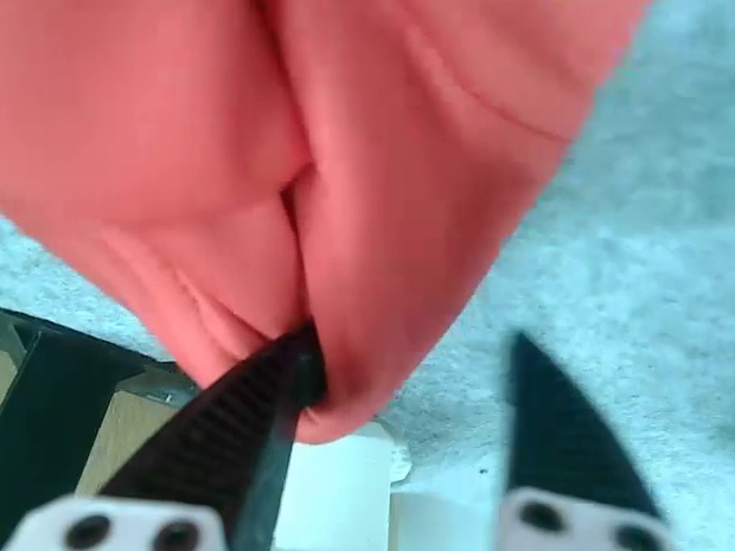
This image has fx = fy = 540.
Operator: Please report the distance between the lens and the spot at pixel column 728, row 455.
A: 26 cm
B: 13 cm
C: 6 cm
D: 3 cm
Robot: A
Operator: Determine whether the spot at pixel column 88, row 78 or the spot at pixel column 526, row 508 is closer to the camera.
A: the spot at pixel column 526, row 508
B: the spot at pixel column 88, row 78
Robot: A
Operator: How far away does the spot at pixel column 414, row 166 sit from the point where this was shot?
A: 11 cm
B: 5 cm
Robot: A
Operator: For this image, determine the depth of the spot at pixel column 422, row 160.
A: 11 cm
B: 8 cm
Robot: A
